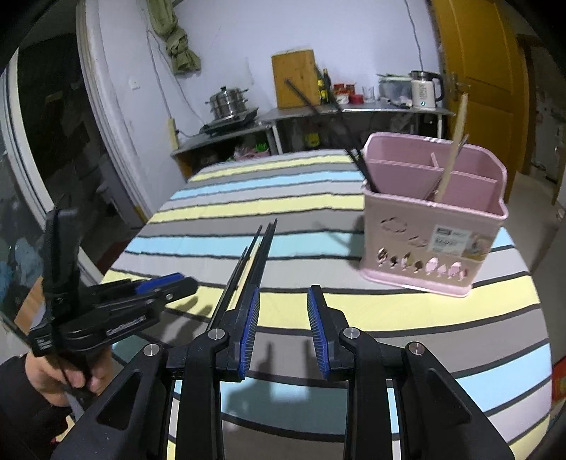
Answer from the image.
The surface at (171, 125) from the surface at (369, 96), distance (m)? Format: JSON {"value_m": 1.351}
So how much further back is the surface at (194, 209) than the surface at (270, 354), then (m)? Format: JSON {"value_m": 0.270}
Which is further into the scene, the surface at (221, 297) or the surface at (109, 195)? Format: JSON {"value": "surface at (109, 195)"}
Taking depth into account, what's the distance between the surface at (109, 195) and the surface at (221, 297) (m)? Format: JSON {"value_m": 2.546}
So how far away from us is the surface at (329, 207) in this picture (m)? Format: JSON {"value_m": 0.351}
